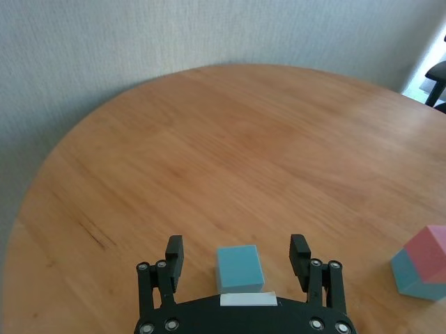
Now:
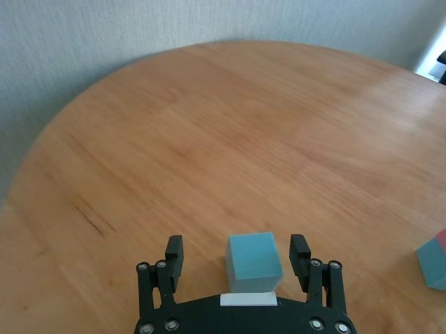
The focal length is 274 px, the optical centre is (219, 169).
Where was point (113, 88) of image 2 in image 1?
[114, 112]
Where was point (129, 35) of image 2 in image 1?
[130, 63]
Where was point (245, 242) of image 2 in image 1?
[231, 254]
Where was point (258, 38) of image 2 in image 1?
[250, 61]
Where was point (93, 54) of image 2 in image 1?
[96, 81]
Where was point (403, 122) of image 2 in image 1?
[384, 139]
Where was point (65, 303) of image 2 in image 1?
[70, 310]
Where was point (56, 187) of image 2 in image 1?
[62, 205]
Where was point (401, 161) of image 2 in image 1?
[380, 176]
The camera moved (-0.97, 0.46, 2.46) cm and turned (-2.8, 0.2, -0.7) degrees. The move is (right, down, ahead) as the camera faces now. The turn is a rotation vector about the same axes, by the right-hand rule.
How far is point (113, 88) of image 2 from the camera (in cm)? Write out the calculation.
In image 1: (114, 112)
Lens distortion: small
Corrected for the turn = (114, 112) rotated by (2.8, -0.2, 0.7) degrees = (112, 96)
Shift in y = 96 - 88 = 8 px, too small to triangulate
Depth ≈ 34.2 cm
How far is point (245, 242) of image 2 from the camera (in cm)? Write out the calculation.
In image 1: (231, 254)
Lens distortion: small
Corrected for the turn = (231, 254) rotated by (2.8, -0.2, 0.7) degrees = (229, 240)
Shift in x = 229 - 245 = -16 px
Pixels from centre = 229 - 219 = 10 px
Depth = (focal length × move right - pixels from centre × move ahead) / shift = (274 × (-0.97) - 10 × 2.46) / (-16) = (-265.78 - 24.6) / (-16) = -290.38 / (-16) = 18.1 cm
